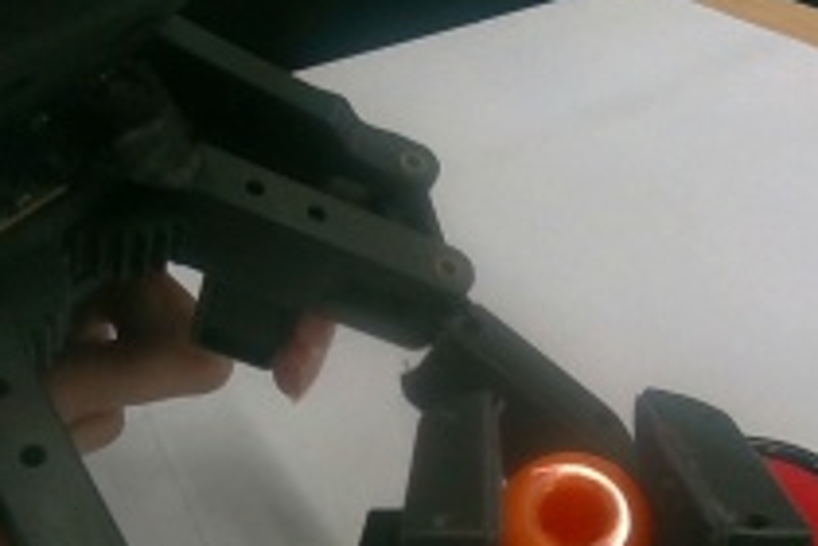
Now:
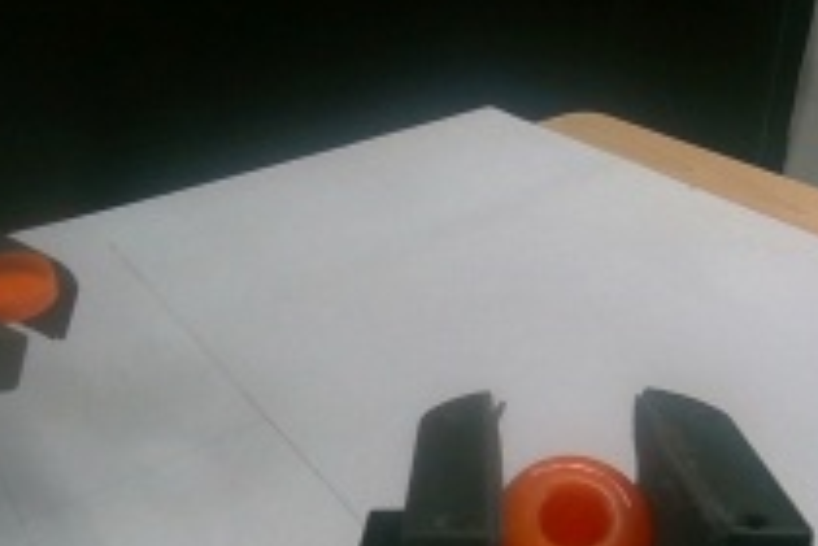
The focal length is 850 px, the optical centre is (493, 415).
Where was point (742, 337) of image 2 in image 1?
out of view
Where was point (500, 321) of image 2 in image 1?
[657, 217]
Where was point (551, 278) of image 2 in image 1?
[712, 170]
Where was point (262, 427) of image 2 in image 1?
hidden
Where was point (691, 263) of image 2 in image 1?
out of view
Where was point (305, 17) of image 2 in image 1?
out of view
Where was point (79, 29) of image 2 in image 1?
out of view
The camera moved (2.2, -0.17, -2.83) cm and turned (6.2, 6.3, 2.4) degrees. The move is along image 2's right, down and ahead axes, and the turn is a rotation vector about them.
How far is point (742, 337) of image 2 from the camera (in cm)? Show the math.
Match in image 1: out of view, so can't triangulate
Estimated depth ≈ 36.6 cm
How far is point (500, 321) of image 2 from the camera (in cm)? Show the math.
Match in image 1: (657, 217)
Lens distortion: small
Without the rotation = (657, 217) rotated by (-6.2, -6.3, -2.4) degrees = (553, 310)
Disparity in x = 553 - 500 = 53 px
Pixels from centre = 553 - 493 = 60 px
Depth = (focal length × move right - pixels from centre × move ahead) / disparity = (850 × 2.2 - 60 × (-2.83)) / 53 = (1870 - (-169.8)) / 53 = 2039.8 / 53 = 38.5 cm
